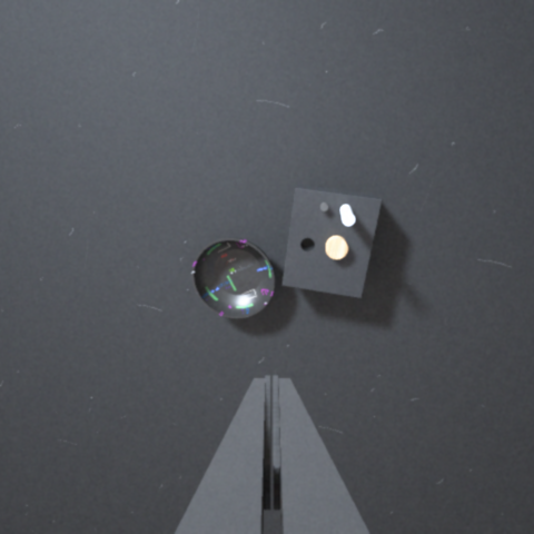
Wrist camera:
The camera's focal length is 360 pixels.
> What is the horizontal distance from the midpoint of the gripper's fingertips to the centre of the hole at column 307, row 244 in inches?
0.2 inches
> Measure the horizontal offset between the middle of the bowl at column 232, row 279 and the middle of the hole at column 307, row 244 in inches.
3.3 inches
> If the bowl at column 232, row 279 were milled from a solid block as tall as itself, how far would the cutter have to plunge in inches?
0.8 inches
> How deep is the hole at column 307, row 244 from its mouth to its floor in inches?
0.7 inches
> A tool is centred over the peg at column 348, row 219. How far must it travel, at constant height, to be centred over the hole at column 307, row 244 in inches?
1.8 inches
